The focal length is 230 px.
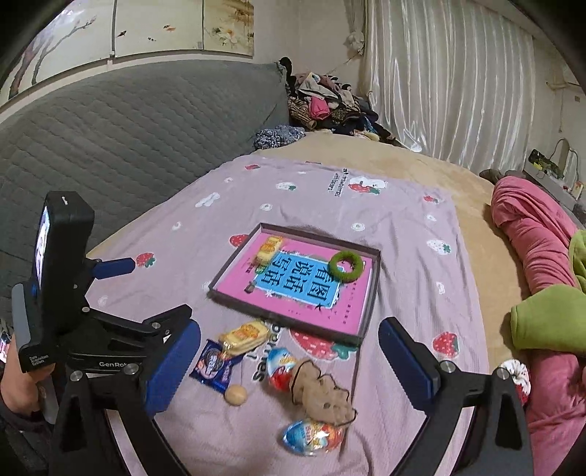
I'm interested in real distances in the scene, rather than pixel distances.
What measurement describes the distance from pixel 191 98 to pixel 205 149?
0.885 ft

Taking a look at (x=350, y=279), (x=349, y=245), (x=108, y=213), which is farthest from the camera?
(x=108, y=213)

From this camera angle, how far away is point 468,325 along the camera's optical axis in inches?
13.48

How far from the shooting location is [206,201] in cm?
69.1

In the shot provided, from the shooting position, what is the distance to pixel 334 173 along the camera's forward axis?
0.851 metres

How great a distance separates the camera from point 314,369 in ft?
0.856

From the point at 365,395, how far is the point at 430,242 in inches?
17.54

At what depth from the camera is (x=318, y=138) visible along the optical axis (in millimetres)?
1384

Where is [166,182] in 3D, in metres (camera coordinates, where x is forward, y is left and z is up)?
(0.768, 0.500, 0.293)

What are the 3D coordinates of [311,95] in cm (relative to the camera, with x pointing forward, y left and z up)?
(152.2, -16.8, 134.0)

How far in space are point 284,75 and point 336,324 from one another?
6.119 feet

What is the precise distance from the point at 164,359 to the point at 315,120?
1.855 m

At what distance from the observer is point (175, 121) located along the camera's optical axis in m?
0.722

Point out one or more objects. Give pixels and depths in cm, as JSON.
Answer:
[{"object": "nut", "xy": [236, 395], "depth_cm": 26.3}, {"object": "plush", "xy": [322, 390], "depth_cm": 23.6}, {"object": "pack", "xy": [214, 366], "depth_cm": 30.1}, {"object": "cake", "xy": [245, 337], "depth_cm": 33.1}]

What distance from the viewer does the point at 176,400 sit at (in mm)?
263

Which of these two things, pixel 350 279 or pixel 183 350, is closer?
pixel 183 350

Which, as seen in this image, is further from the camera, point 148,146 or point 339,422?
point 148,146

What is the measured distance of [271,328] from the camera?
38.4 centimetres
